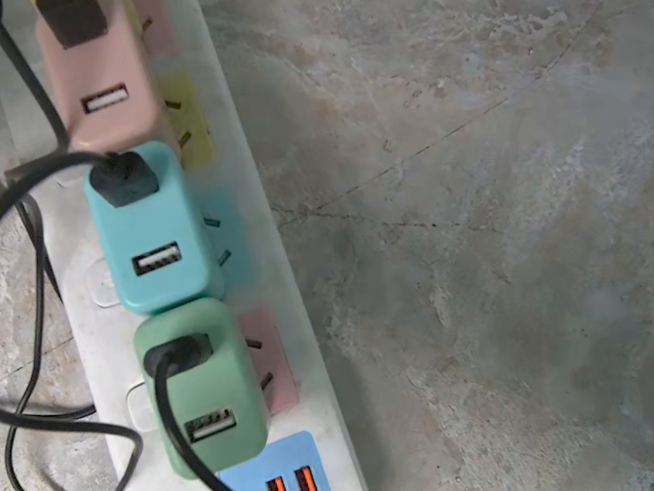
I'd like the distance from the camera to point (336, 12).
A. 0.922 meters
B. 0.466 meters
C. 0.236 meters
C
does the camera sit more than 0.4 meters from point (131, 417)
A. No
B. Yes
A
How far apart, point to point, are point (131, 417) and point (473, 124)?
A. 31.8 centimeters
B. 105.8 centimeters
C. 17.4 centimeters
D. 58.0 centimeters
C
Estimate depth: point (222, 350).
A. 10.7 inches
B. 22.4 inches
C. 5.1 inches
C
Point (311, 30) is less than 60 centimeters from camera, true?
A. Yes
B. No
A
